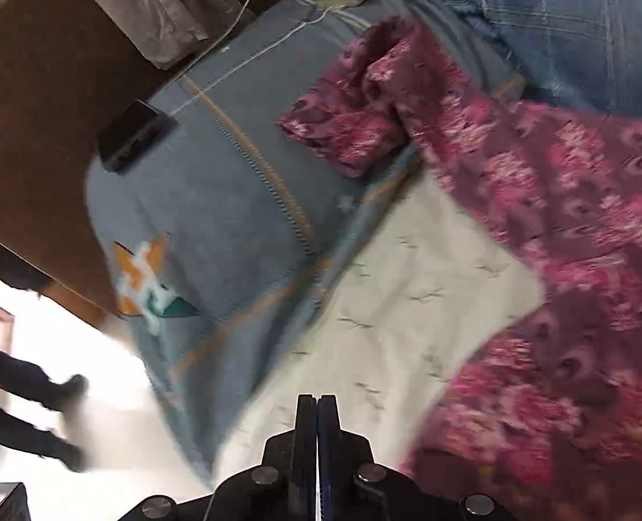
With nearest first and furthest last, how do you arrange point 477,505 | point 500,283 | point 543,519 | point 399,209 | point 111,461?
point 477,505
point 543,519
point 500,283
point 399,209
point 111,461

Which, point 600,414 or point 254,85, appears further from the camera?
point 254,85

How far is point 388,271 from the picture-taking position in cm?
23.3

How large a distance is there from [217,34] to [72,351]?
1.190 m

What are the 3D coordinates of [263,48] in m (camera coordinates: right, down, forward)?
(-0.061, -0.243, 0.340)

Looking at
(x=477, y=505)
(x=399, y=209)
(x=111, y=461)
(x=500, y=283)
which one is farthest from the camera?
(x=111, y=461)

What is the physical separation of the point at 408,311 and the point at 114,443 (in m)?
0.953

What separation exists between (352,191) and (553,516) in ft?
0.806

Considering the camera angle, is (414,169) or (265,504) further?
(414,169)

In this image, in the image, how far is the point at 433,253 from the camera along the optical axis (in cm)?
22.3

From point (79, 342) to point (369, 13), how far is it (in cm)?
129.6

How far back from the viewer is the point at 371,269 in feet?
0.791

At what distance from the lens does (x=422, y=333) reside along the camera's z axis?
0.196m

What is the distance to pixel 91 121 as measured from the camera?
35.9 cm

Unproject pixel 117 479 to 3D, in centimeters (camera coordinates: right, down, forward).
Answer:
(-55.2, 56.6, 68.4)

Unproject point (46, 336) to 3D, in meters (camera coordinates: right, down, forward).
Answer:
(-1.173, 0.277, 1.138)

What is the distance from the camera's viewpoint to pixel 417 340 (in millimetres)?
196

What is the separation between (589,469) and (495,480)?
49 millimetres

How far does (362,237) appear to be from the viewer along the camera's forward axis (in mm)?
253

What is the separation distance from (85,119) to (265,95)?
0.831ft

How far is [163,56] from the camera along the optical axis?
371mm

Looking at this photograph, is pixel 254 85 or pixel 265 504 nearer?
pixel 265 504

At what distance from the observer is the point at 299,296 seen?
0.818 feet
